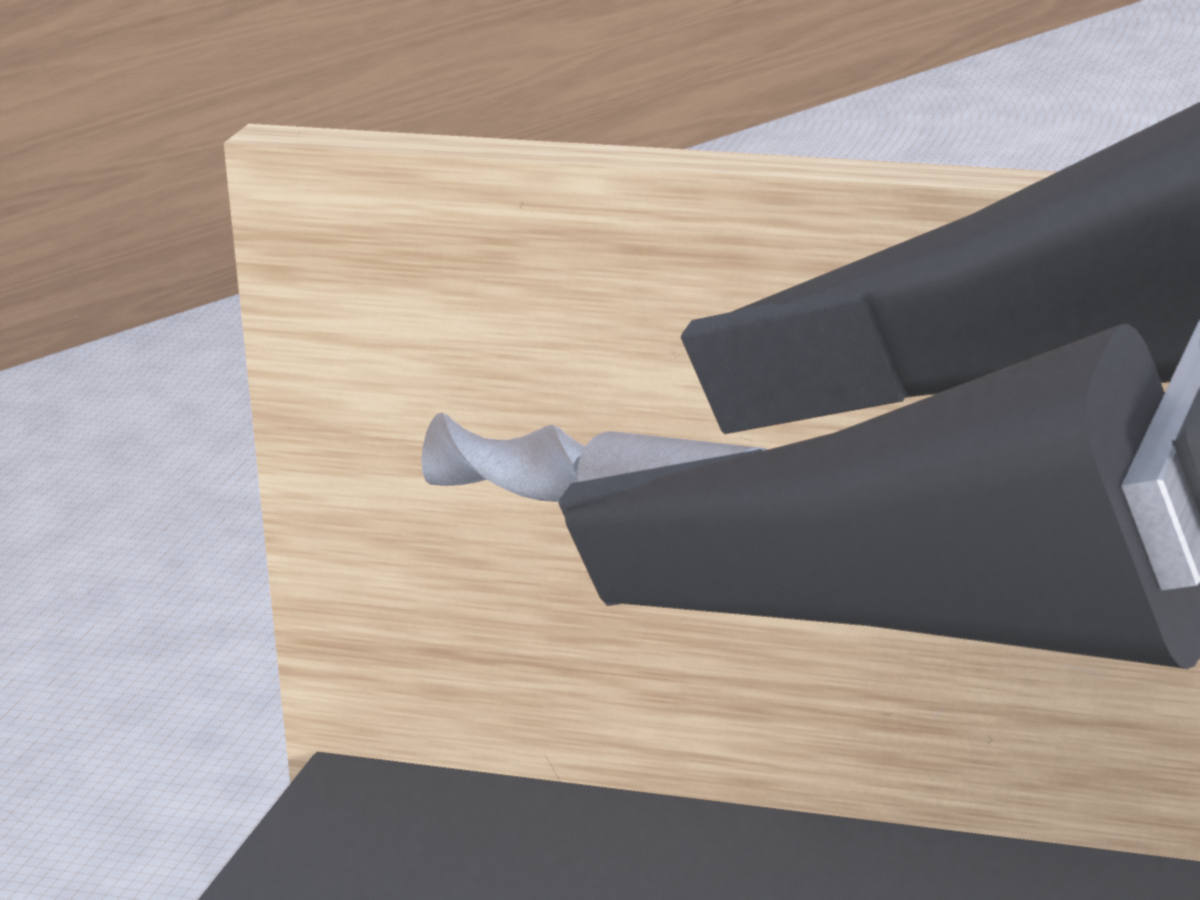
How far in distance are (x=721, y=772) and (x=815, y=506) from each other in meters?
0.634

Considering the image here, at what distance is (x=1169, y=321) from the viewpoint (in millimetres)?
480

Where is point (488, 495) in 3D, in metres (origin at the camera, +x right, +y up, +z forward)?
(-0.038, -0.015, 1.046)

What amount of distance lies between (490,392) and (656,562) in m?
0.568

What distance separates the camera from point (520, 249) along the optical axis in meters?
1.004

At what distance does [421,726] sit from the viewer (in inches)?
43.07

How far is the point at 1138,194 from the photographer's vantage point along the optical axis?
47.2cm

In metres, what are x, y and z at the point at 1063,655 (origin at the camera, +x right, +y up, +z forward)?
(0.150, -0.066, 1.003)

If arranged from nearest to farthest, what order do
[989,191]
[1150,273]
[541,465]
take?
1. [1150,273]
2. [541,465]
3. [989,191]

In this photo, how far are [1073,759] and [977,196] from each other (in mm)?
196

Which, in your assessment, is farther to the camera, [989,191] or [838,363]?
[989,191]

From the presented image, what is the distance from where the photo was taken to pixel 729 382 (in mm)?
516

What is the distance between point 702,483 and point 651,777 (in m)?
0.626

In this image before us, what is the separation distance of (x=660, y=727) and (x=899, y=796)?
85 millimetres

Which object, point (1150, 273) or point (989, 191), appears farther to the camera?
point (989, 191)

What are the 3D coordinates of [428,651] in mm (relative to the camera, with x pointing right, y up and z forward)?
(-60, -70, 1080)

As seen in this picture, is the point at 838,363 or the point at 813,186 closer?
the point at 838,363

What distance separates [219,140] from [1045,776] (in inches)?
103.60

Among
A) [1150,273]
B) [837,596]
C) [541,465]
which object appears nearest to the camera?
[837,596]

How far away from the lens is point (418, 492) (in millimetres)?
1055

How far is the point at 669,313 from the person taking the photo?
997 millimetres

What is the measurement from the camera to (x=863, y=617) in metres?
0.443

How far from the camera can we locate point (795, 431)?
100.0 centimetres
